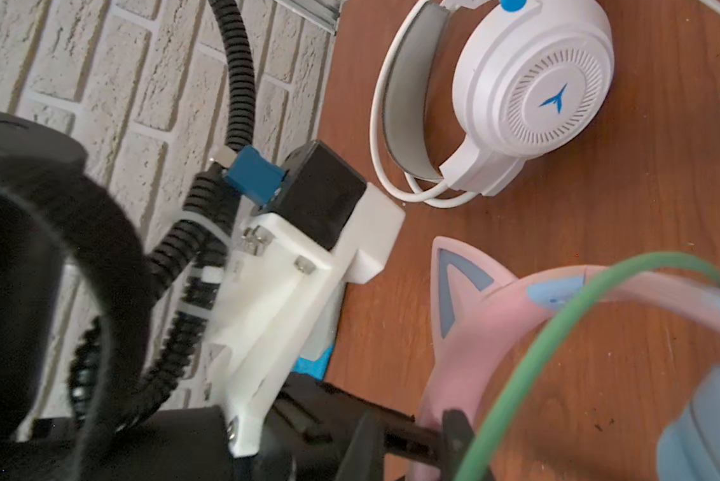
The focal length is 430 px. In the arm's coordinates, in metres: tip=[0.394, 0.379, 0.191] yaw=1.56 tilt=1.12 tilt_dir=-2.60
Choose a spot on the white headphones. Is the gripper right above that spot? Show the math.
White headphones: at (535, 63)
Spot straight below the gripper: (685, 406)
Gap right in the picture ≈ -0.010 m
Gap up in the picture ≈ 0.154 m
Picture right, in the arm's axes = (cos(yaw), sin(yaw)) = (cos(1.56), sin(1.56)) = (0.011, 1.000)
Picture up, in the arm's axes = (-sin(yaw), cos(yaw)) = (-1.000, 0.011)
Move = gap right * picture right + gap up * picture up = -0.010 * (0.011, 1.000) + 0.154 * (-1.000, 0.011) = (-0.154, -0.008) m
Target = tip + move = (0.394, 0.379) + (-0.154, -0.008) = (0.240, 0.371) m
Length of the move = sqrt((-0.154)^2 + (-0.008)^2) = 0.154 m
Lined up (within 0.02 m)? 0.154 >= 0.02, so no
